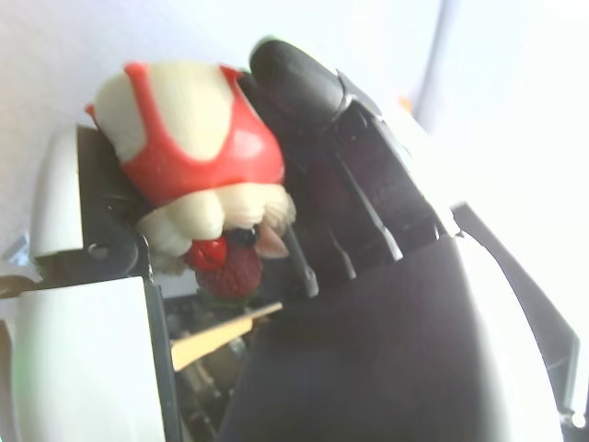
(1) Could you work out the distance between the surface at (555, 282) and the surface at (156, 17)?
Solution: 58.9 centimeters
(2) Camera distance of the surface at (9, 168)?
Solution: 19.5 centimeters
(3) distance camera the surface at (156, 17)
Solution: 16.8 centimeters
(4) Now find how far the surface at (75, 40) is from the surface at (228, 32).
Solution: 8.9 centimeters
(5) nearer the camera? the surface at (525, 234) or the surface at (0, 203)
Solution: the surface at (0, 203)
